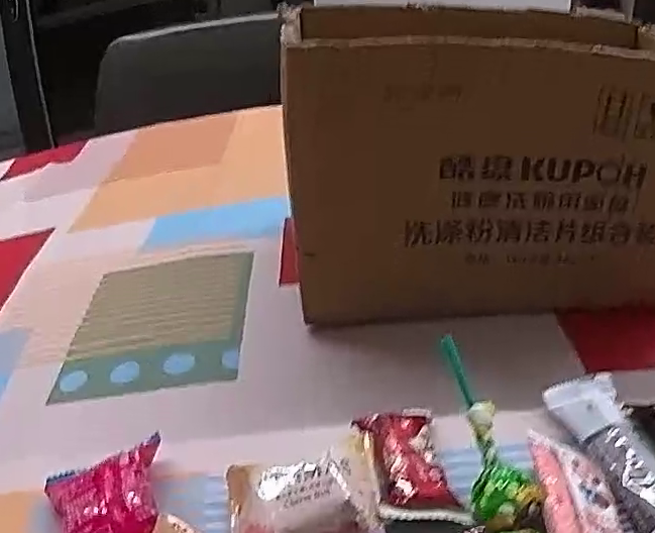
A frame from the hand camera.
Query: How far away from the viewer does the spot at pixel (376,399) sit? Roughly is fine. Reply in plain English.
Result: That's 28 centimetres.
Query: Tell me how far into the scene the spot at pixel (290,374) sits, measured from the camera. Roughly is fine. Reply in plain English.
Result: The camera is 30 centimetres from the spot at pixel (290,374).
Query: Camera-to-spot at pixel (317,465) range? Roughly is fine. Reply in plain English.
Result: Around 21 centimetres.
Query: The spot at pixel (512,76) is how far from the camera? Roughly is fine. Reply in plain English.
Result: Depth: 25 centimetres.
Query: the depth at the spot at pixel (408,304)? Roughly is fine. Reply in plain English.
Result: It's roughly 32 centimetres from the lens.
